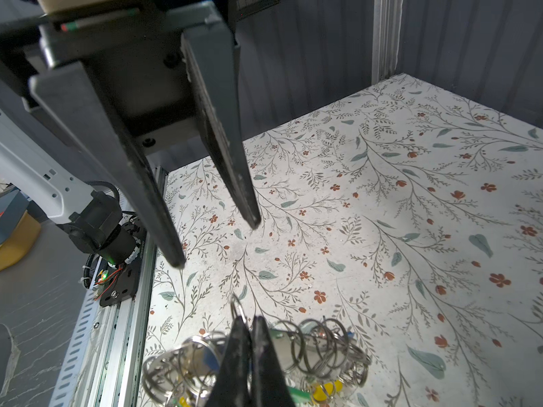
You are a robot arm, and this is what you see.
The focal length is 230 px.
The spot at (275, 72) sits 63 centimeters from the camera.
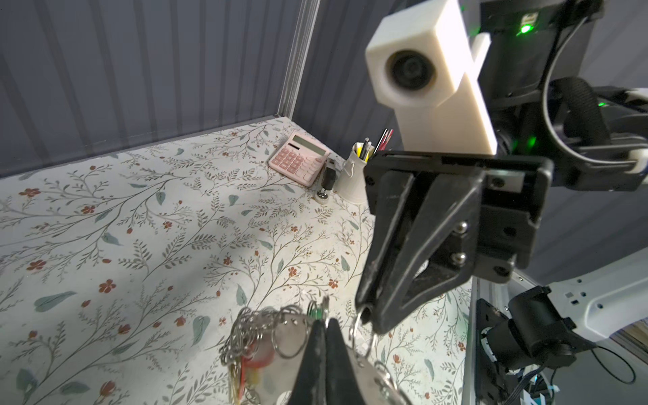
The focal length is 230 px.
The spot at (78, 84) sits 36 centimeters from the camera.
